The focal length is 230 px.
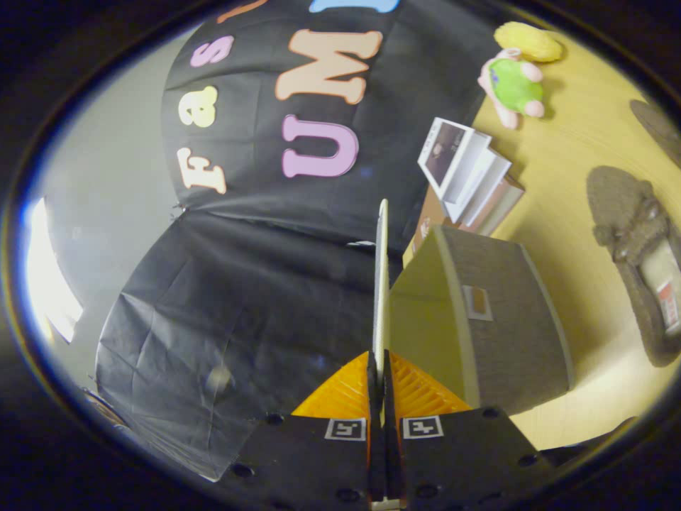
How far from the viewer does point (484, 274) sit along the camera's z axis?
218 millimetres

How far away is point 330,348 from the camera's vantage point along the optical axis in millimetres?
767

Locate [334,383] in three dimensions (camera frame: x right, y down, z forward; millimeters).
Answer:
(-6, 75, 104)

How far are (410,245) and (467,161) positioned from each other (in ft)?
1.959

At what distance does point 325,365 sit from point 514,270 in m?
0.698

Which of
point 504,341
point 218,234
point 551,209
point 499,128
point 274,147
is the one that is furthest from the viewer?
point 218,234

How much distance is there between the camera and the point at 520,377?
0.431 ft

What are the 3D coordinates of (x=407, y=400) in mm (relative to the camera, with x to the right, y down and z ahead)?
(27, 76, 83)

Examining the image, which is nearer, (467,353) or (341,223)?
(467,353)

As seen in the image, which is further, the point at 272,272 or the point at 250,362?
the point at 272,272

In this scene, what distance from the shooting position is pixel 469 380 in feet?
0.438

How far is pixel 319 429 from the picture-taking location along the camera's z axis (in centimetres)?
6.0

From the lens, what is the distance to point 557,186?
0.216 metres

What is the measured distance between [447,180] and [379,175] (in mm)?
546

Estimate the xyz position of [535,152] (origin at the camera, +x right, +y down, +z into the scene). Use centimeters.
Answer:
(32.2, -21.4, 25.6)

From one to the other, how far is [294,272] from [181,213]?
94.2cm

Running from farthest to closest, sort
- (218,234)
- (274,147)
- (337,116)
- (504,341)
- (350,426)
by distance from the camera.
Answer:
(218,234) → (274,147) → (337,116) → (504,341) → (350,426)

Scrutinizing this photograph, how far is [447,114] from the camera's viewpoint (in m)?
0.597

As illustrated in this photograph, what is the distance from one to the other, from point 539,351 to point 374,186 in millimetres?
906

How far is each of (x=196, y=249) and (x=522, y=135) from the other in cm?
134.4

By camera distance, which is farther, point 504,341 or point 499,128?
point 499,128

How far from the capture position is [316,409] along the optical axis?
0.262 ft

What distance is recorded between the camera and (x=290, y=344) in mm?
768
